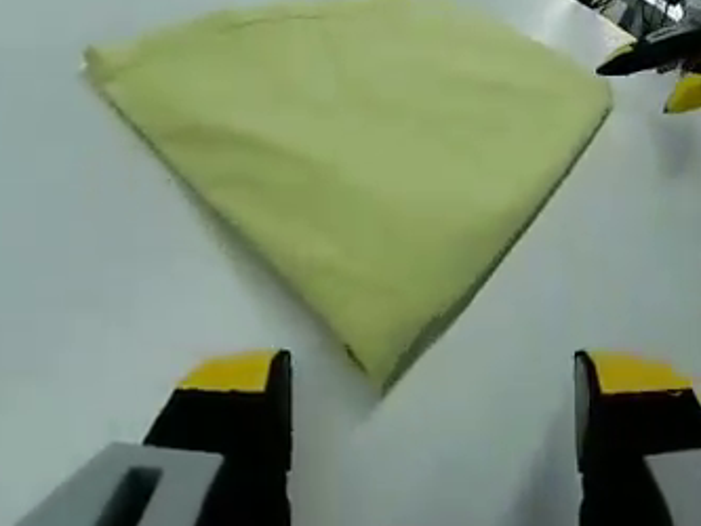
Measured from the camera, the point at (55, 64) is 18 centimetres away.
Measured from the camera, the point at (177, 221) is 16 centimetres away.
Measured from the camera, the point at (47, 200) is 14 centimetres away.
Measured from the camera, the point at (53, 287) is 13 centimetres away.
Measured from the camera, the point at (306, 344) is 14 centimetres away.
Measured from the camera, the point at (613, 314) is 18 centimetres away.
